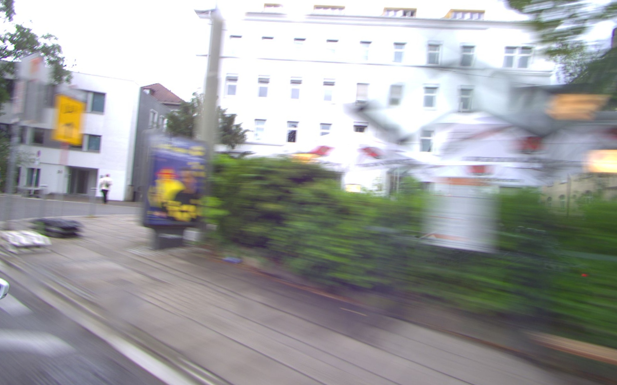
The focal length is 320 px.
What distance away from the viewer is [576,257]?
11.1 feet

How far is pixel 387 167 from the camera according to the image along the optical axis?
397 inches

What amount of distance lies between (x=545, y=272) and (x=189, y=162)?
6.29 m

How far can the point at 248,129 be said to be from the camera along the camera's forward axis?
3096 cm

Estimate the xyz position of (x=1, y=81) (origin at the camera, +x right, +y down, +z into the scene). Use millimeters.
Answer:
(-20454, -7091, 21964)

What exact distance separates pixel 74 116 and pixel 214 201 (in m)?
3.40

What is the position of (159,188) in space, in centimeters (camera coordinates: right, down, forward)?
(-290, -8, 633)

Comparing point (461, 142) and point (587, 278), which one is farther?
point (461, 142)

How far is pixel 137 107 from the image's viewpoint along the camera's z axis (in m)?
28.3

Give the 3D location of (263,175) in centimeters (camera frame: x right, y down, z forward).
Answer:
(-80, -30, 581)

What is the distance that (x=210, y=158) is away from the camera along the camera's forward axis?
7.39 metres

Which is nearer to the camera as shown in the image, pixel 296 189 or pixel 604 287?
pixel 604 287

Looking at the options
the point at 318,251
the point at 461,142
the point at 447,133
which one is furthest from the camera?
the point at 461,142

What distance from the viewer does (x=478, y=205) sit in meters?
3.71

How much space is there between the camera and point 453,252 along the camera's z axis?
164 inches

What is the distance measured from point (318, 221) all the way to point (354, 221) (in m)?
0.57

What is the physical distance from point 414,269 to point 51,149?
3129 centimetres

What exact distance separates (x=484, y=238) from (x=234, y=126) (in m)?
29.7

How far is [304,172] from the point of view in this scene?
531 cm

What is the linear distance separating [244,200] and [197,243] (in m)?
2.08

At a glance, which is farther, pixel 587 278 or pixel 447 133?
pixel 447 133

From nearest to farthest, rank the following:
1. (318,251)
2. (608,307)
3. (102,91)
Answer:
(608,307), (318,251), (102,91)

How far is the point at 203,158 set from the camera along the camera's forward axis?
7134mm
